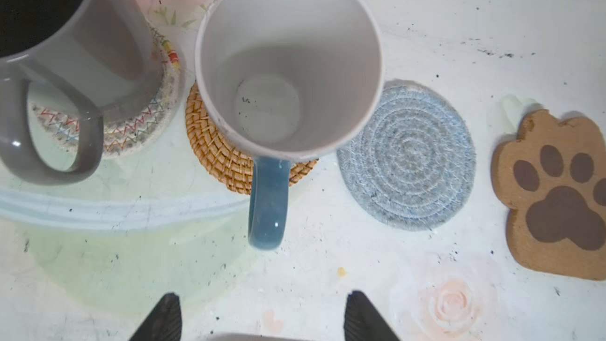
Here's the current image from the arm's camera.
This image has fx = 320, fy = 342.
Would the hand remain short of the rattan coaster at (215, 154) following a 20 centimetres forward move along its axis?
No
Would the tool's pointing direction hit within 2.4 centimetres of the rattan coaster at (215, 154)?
No
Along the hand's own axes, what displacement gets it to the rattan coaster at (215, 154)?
3.3 centimetres to the left, 2.8 centimetres down, 13.7 centimetres forward
